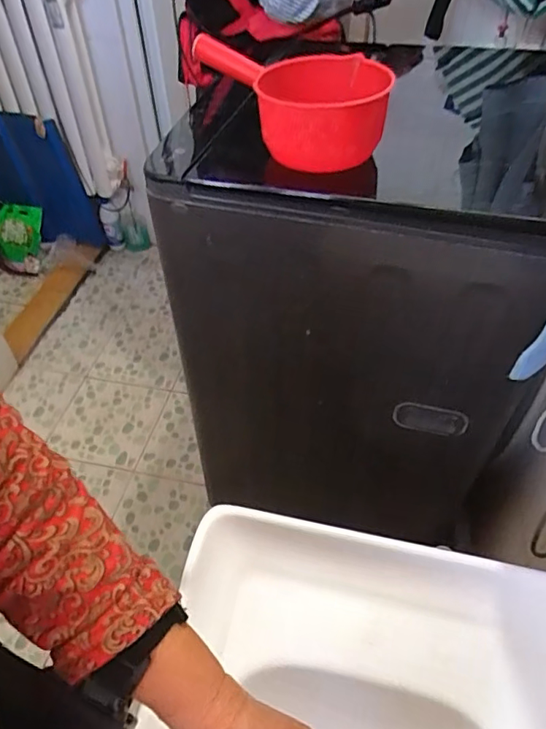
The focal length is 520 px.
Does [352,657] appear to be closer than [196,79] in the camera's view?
Yes

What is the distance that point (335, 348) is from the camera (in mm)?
753

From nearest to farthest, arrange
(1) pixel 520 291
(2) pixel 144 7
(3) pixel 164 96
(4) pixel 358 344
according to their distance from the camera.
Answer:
(1) pixel 520 291 < (4) pixel 358 344 < (2) pixel 144 7 < (3) pixel 164 96

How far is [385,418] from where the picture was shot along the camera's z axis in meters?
0.823

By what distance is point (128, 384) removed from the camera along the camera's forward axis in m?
1.572

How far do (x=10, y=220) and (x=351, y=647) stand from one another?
171.9cm

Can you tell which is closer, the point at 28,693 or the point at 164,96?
the point at 28,693

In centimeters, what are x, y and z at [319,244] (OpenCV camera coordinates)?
(5.5, -14.3, 62.8)

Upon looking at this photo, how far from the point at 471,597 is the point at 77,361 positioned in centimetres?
139.8

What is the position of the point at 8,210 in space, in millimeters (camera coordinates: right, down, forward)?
(-886, -516, 1737)

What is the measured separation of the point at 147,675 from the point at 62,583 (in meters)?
0.078

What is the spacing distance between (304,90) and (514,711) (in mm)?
734

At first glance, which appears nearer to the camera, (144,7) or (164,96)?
(144,7)

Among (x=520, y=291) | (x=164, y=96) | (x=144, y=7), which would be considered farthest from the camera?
(x=164, y=96)

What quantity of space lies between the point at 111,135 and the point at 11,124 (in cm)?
29.0

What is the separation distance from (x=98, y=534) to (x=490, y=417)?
630 millimetres

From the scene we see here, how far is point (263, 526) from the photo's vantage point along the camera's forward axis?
1.910 ft

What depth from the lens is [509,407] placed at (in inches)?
30.22

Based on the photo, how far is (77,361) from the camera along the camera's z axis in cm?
163.8

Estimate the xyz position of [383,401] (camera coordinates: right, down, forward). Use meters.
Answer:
(0.171, 0.057, 0.805)

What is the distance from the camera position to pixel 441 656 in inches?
20.75

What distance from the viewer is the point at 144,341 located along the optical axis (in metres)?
1.679

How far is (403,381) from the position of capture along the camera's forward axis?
30.43 inches
